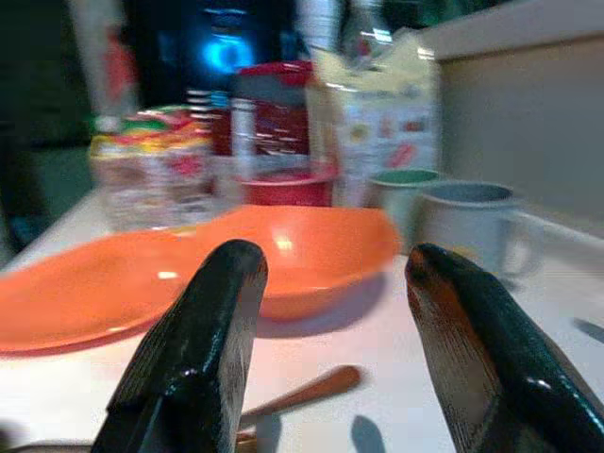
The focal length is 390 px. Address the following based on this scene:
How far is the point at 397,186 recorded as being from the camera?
0.382 metres

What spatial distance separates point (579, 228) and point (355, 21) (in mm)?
392

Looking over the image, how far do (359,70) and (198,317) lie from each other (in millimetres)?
484

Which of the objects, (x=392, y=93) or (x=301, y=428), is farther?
(x=392, y=93)

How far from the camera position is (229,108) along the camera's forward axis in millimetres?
513

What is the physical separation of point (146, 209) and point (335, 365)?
1.114 ft

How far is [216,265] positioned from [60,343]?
0.255 metres

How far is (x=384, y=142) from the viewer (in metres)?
0.460

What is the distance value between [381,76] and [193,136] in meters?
0.248

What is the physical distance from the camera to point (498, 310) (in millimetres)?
68

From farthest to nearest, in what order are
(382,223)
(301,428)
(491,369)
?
(382,223) > (301,428) > (491,369)

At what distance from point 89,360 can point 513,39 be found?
44.0 centimetres

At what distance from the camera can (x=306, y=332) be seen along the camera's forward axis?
28.7cm

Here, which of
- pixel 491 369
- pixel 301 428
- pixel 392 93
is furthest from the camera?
pixel 392 93

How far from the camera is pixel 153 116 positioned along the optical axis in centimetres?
54.5

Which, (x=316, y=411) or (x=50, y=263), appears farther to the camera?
(x=50, y=263)

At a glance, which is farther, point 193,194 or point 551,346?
point 193,194

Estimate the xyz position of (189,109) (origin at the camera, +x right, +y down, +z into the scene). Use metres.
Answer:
(-0.169, -0.171, 0.555)

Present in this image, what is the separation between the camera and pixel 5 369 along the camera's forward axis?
0.264 meters

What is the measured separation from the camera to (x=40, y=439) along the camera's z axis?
0.206m

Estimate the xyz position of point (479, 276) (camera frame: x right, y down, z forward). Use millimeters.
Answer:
(35, 10, 77)

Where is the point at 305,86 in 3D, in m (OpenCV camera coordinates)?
(-0.002, -0.203, 0.554)

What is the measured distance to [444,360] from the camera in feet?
0.265
